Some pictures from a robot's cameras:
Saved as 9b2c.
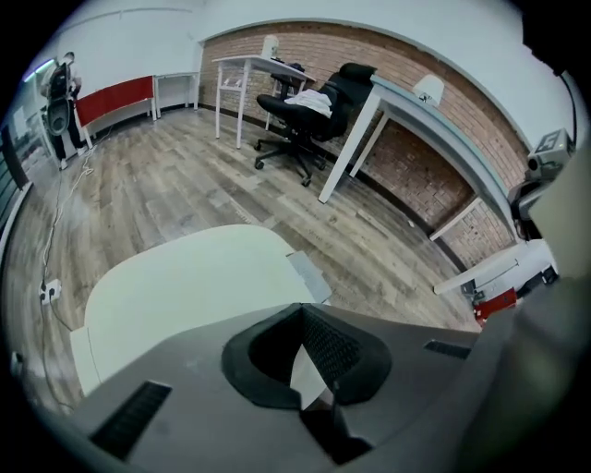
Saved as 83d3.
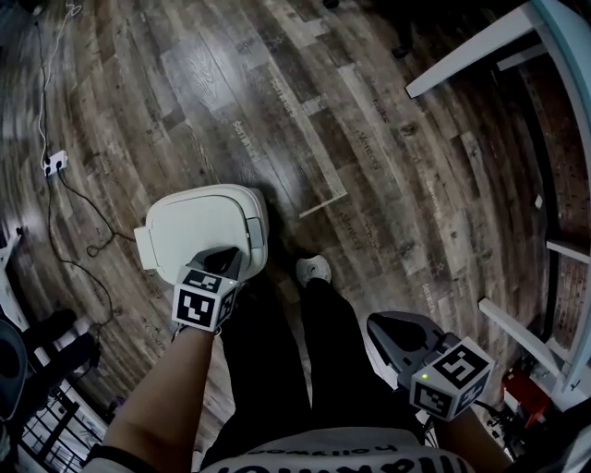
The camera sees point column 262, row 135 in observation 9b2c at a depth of 1.42 m.
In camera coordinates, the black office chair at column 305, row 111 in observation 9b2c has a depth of 0.61 m.
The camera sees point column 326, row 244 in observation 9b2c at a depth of 0.73 m.
